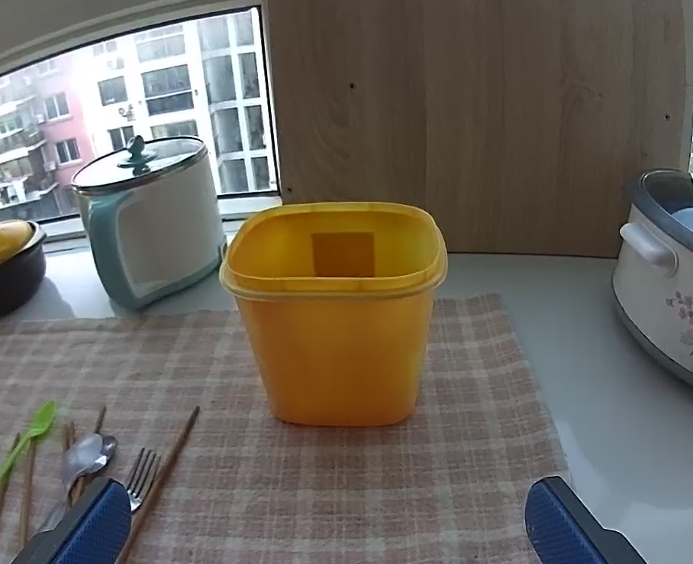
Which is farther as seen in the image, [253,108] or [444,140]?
[253,108]

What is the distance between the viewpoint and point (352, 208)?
1.183 ft

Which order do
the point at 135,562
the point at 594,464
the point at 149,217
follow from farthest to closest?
the point at 149,217, the point at 594,464, the point at 135,562

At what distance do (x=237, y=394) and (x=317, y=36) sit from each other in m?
0.391

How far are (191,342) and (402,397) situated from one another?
22.4cm

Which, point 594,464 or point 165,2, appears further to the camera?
point 165,2

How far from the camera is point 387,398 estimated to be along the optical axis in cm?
33.0

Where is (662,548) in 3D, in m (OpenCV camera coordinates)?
(0.230, 0.179, 0.238)

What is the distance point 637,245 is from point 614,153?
0.224m

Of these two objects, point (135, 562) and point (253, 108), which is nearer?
point (135, 562)

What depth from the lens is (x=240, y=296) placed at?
0.278 meters

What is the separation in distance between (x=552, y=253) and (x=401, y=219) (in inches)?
12.32

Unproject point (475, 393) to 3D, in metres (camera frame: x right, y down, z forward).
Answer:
(0.108, 0.091, 0.375)

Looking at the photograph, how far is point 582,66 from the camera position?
0.472m

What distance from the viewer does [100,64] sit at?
573 millimetres

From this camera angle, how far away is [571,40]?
0.460 metres

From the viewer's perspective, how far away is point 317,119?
519 mm

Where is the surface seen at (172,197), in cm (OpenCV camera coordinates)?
(-18.3, -9.3, 47.1)

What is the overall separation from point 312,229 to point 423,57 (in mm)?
267

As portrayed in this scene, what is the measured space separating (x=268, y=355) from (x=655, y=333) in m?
0.348

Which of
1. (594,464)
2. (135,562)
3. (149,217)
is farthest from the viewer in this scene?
(149,217)

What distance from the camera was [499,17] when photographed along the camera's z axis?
1.502 feet

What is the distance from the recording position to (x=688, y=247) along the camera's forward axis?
31.2 cm
